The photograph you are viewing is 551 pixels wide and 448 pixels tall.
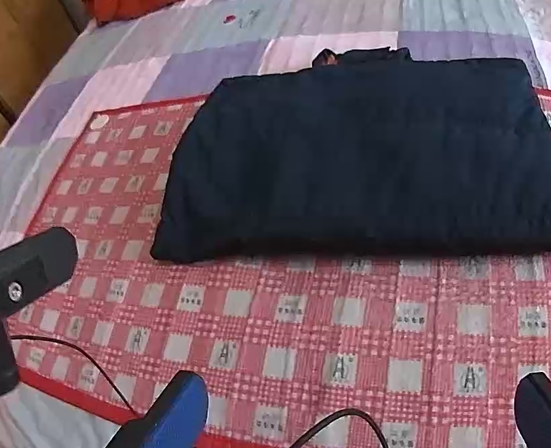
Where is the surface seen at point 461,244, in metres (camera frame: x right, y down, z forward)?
(0.250, 0.025, 0.522)

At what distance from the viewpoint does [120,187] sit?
86.2 centimetres

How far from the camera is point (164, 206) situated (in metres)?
0.72

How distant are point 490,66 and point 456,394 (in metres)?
0.55

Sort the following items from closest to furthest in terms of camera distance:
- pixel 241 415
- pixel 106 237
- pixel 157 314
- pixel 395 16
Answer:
pixel 241 415
pixel 157 314
pixel 106 237
pixel 395 16

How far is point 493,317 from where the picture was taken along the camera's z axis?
0.48m

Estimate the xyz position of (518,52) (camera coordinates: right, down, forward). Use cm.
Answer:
(52.8, -40.9, 77.5)

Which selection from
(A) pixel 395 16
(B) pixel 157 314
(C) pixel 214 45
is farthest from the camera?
(C) pixel 214 45

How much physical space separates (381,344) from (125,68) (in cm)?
115.0

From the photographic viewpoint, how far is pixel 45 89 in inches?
54.10

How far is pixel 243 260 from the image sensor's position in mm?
648

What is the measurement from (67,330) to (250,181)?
1.423ft

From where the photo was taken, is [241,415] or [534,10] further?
[534,10]

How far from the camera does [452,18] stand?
902 mm

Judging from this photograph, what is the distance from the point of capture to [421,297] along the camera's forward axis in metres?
0.53

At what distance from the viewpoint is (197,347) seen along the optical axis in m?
0.59

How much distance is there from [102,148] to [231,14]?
0.59 meters

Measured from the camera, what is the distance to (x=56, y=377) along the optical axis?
637 mm

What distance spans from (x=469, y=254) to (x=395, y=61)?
15.01 inches

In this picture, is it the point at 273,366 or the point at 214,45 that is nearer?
the point at 273,366

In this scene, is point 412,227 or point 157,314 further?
point 157,314

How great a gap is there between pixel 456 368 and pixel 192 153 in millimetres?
559

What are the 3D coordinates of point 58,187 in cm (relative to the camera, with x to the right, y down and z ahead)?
(-56.0, -10.1, 95.8)
